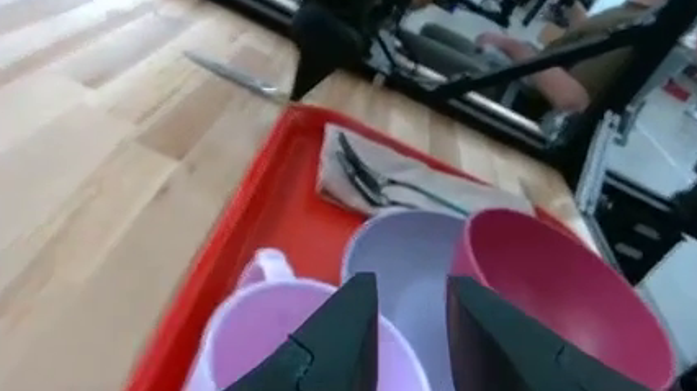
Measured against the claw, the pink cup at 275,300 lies left.
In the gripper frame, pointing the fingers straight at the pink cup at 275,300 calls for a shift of 4.9 cm to the left and 5.1 cm down.
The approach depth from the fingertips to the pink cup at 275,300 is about 9.0 cm.
